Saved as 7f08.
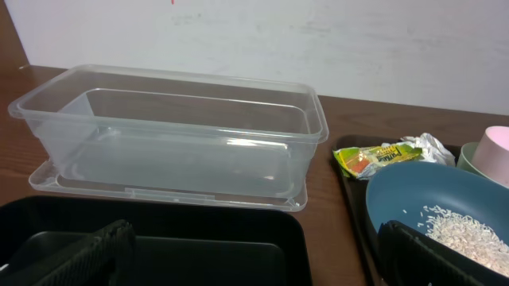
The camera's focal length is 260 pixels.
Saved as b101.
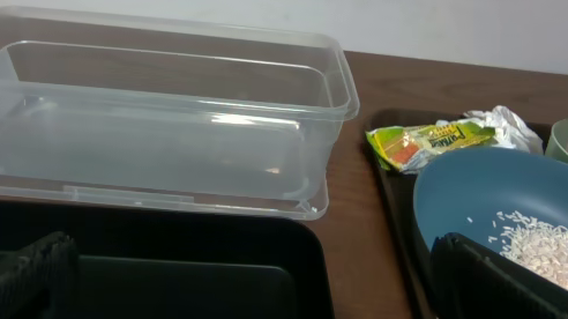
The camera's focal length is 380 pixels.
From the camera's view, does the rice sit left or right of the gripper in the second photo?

Right.

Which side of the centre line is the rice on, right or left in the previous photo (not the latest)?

Right.

